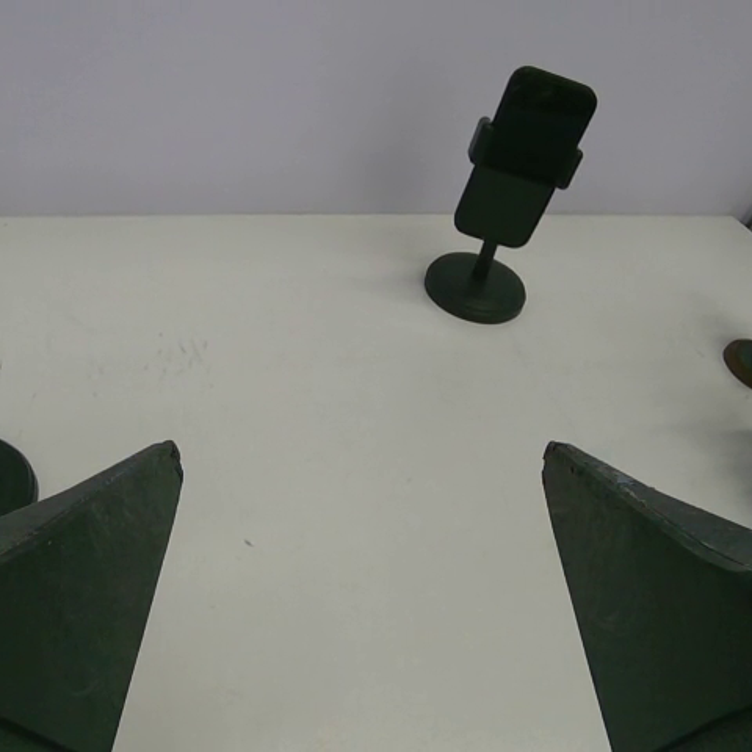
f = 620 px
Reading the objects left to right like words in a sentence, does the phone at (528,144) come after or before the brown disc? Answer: Before
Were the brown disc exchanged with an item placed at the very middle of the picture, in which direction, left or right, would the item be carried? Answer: Right
